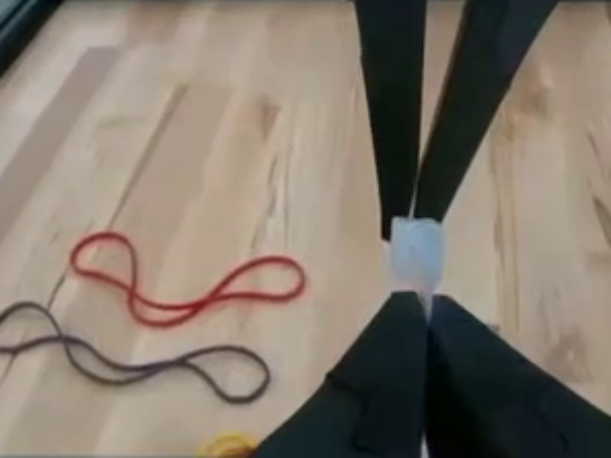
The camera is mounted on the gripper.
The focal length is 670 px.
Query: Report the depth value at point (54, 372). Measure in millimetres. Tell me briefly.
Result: Around 332 mm.
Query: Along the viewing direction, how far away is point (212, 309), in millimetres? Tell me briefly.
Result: Looks like 348 mm.
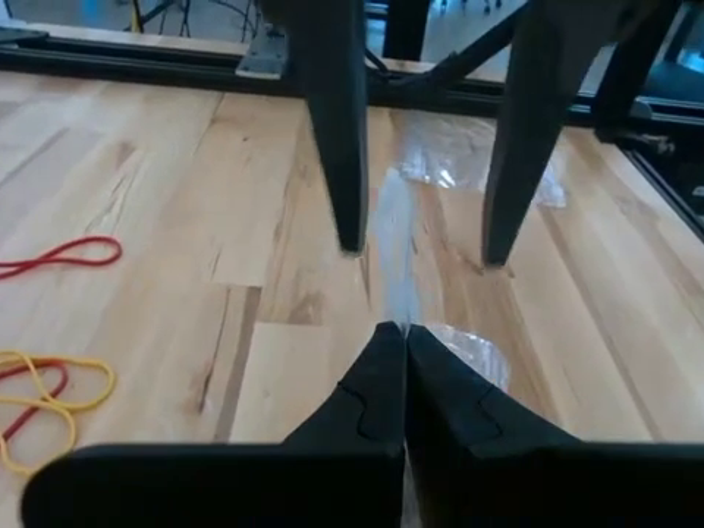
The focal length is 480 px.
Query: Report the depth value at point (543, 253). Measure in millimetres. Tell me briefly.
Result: Around 372 mm.
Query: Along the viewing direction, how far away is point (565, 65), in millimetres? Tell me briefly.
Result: Looks like 96 mm.
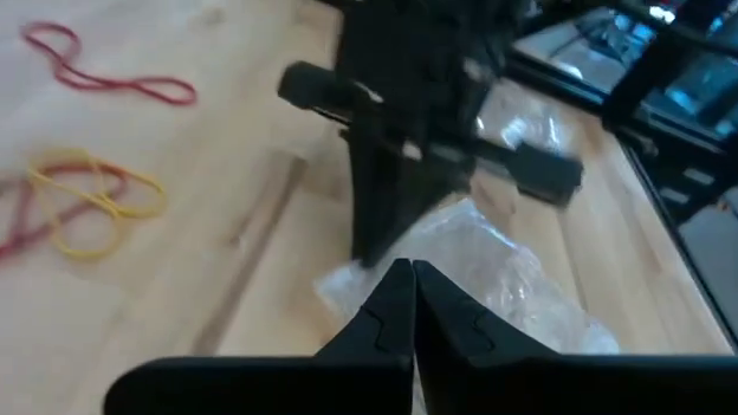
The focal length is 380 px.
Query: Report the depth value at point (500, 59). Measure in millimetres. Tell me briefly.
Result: Around 203 mm.
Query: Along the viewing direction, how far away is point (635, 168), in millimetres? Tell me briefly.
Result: Looks like 477 mm.
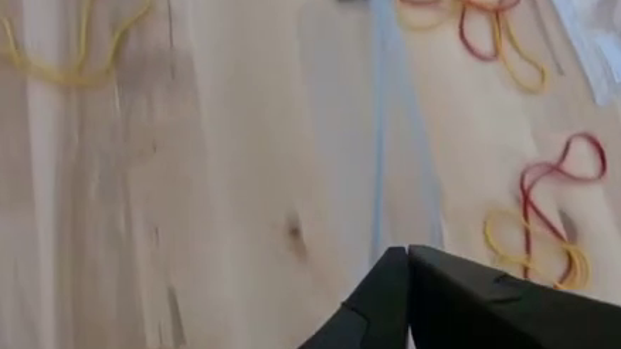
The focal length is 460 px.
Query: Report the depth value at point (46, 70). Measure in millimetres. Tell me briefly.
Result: Around 272 mm.
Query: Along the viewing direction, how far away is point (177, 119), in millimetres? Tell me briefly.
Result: Looks like 276 mm.
